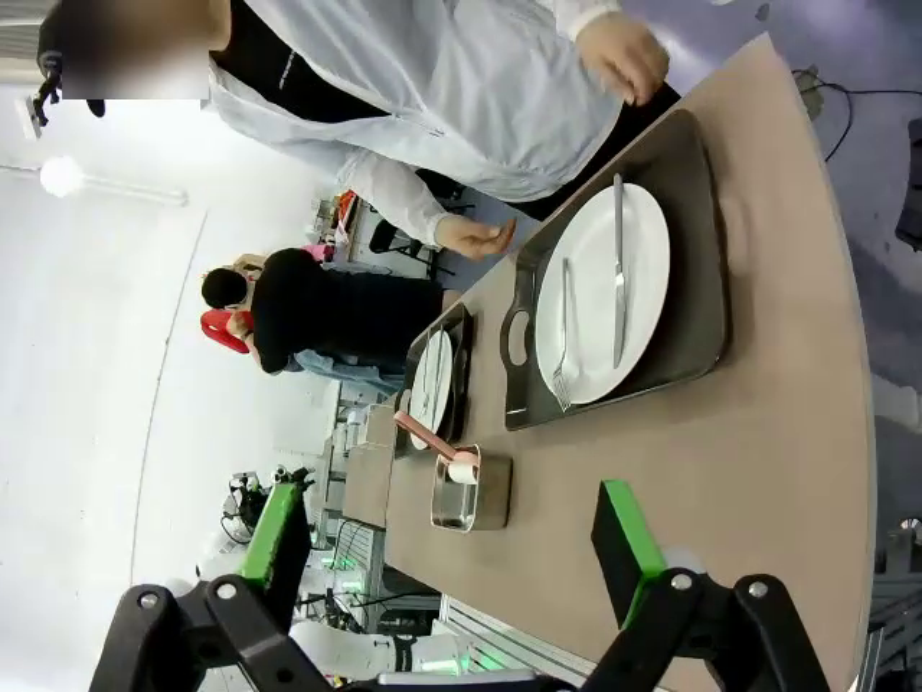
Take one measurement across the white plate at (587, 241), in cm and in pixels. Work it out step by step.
Physical span ≈ 24.7 cm
Edge pixels: (570, 391), (638, 185)
Span in pixels = √((638 − 570)² + (391 − 185)²) = 217 px
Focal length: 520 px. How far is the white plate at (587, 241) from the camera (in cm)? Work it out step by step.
Depth = focal length × physical span / span in pixels = 520 × 24.7 / 217 = 59.2 cm
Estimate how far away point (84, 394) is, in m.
4.05
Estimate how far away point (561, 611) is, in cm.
53.2
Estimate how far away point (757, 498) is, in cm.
34.1
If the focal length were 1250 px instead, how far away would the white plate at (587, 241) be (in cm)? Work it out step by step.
Depth = focal length × physical span / span in pixels = 1250 × 24.7 / 217 = 142.3 cm
